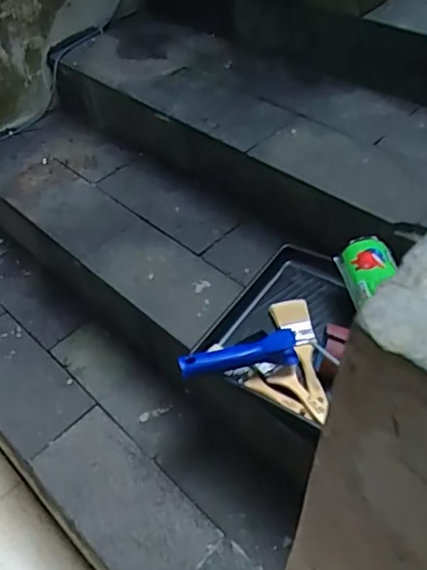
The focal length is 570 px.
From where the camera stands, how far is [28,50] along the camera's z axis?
45.74 inches

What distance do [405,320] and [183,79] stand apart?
3.622ft

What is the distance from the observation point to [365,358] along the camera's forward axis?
15.2cm

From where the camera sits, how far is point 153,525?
88.4cm

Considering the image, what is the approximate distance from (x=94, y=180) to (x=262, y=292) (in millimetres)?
481

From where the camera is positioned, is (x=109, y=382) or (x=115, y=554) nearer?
(x=115, y=554)

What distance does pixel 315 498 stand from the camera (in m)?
0.214

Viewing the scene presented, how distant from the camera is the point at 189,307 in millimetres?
938

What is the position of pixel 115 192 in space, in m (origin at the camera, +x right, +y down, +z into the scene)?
(-0.206, -0.193, 1.177)

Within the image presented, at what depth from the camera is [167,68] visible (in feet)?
3.918

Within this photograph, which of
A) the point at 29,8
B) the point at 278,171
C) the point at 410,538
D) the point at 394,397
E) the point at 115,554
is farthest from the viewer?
the point at 29,8

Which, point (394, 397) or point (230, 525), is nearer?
point (394, 397)

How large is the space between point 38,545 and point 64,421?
0.238 meters

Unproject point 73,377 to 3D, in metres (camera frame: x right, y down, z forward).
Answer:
(-0.257, 0.169, 1.043)

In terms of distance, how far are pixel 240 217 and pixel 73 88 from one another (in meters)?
0.492

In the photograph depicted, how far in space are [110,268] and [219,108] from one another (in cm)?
36.3

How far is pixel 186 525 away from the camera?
0.886 metres

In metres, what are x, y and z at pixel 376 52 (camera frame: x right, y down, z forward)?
(0.291, -0.418, 1.036)

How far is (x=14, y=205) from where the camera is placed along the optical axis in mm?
1129

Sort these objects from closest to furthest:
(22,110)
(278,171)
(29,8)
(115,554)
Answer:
(115,554) < (278,171) < (29,8) < (22,110)

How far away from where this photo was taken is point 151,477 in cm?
92.9

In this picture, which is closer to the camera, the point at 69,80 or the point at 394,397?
the point at 394,397

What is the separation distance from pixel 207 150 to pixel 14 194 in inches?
16.33
